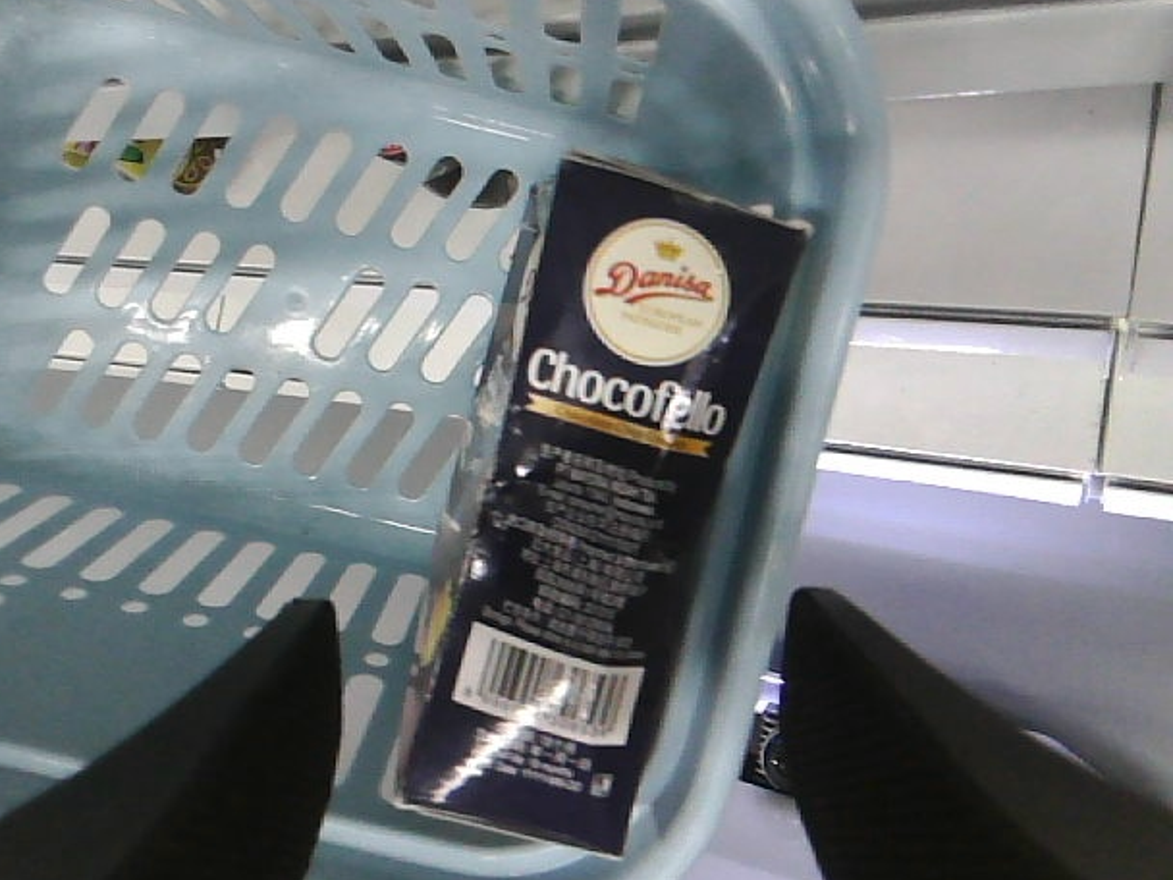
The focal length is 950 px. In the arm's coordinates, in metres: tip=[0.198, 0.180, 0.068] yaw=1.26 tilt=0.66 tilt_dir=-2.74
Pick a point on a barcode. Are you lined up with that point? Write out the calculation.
Barcode: at (545, 686)
Spot straight below the gripper: (650, 643)
Error right in the image: about -0.017 m
Error up in the image: about -0.009 m
Image right, in the arm's axes = (cos(yaw), sin(yaw)) = (cos(1.26), sin(1.26)) = (0.306, 0.952)
Image up, in the arm's axes = (-sin(yaw), cos(yaw)) = (-0.952, 0.306)
Move = error right * image right + error up * image up = -0.017 * (0.306, 0.952) + (-0.009) * (-0.952, 0.306) = (0.003, -0.019) m
New position = tip + move = (0.198, 0.180) + (0.003, -0.019) = (0.201, 0.161) m
Distance to move = sqrt(0.003^2 + (-0.019)^2) = 0.019 m
Lined up (within 0.02 m)? 0.019 < 0.02, so yes
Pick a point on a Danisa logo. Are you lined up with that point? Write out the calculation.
Danisa logo: at (656, 284)
Spot straight below the gripper: (650, 643)
Error right in the image: about 0.006 m
Error up in the image: about 0.052 m
Image right, in the arm's axes = (cos(yaw), sin(yaw)) = (cos(1.26), sin(1.26)) = (0.306, 0.952)
Image up, in the arm's axes = (-sin(yaw), cos(yaw)) = (-0.952, 0.306)
Move = error right * image right + error up * image up = 0.006 * (0.306, 0.952) + 0.052 * (-0.952, 0.306) = (-0.048, 0.022) m
New position = tip + move = (0.198, 0.180) + (-0.048, 0.022) = (0.150, 0.202) m
Distance to move = sqrt((-0.048)^2 + 0.022^2) = 0.053 m
Lined up (within 0.02 m)? 0.053 >= 0.02, so no
